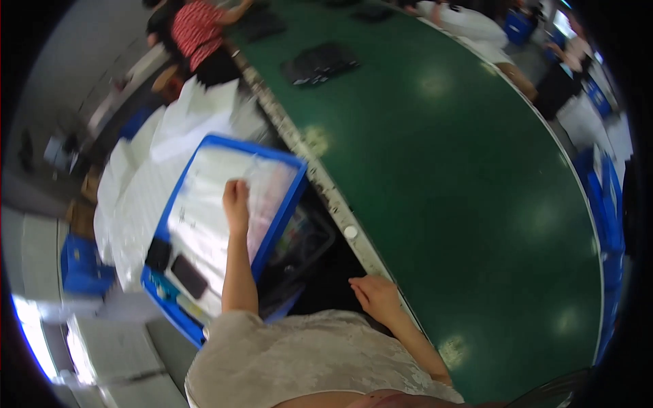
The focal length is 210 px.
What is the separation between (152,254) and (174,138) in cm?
44.1

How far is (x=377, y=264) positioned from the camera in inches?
17.31

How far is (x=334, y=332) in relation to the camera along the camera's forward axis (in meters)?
0.301

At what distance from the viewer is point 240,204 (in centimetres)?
42.6

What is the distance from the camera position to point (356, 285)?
40.9 cm

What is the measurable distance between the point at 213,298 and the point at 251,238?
0.808ft

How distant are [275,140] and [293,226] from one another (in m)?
0.339

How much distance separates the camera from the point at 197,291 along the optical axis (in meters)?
0.508

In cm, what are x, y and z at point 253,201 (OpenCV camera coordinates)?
(-15.0, -1.4, 45.1)

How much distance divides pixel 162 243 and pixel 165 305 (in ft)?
0.663

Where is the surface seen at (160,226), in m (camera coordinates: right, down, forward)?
(-0.531, 0.061, 0.546)

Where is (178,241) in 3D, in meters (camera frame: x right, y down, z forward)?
(-0.451, 0.107, 0.545)

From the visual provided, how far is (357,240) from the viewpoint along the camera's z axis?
1.515 feet

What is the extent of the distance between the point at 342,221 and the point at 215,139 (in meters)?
0.489

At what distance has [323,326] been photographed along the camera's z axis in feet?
1.045

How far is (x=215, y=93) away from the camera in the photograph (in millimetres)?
743

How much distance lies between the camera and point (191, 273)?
1.717 feet
